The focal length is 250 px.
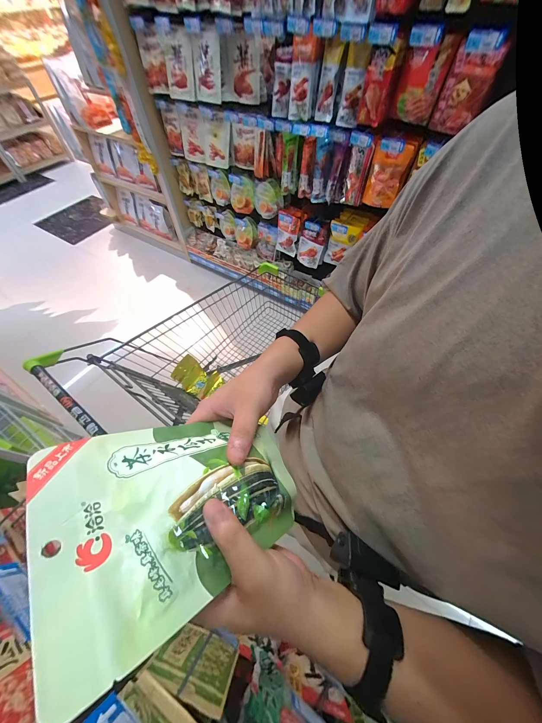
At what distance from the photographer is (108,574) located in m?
0.16

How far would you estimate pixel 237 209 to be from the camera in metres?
1.82

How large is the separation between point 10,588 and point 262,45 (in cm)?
176.0

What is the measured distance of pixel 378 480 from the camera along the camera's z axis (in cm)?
28.7

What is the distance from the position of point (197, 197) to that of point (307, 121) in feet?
3.75

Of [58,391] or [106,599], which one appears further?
[58,391]

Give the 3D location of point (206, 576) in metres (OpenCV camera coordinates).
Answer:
(-0.049, 0.163, 0.193)

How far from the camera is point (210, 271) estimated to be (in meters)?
2.54

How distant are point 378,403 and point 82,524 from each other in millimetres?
277

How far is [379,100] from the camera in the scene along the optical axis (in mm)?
1030

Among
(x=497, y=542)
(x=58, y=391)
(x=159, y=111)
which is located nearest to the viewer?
(x=497, y=542)

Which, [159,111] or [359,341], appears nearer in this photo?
[359,341]

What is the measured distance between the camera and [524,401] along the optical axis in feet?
0.52

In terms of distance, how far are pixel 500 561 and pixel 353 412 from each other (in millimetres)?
169

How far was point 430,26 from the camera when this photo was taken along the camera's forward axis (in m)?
0.81

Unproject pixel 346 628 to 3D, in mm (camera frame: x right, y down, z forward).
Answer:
(64, 225, 214)

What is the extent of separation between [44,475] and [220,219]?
2.25 meters

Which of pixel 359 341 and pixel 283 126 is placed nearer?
pixel 359 341

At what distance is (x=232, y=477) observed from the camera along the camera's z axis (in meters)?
0.23

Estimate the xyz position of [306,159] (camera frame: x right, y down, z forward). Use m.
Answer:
(0.191, -1.078, 1.357)

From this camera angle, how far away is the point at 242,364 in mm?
1379

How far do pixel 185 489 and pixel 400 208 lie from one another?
35.7 centimetres

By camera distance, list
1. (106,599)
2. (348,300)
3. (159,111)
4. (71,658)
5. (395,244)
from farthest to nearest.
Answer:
1. (159,111)
2. (348,300)
3. (395,244)
4. (106,599)
5. (71,658)
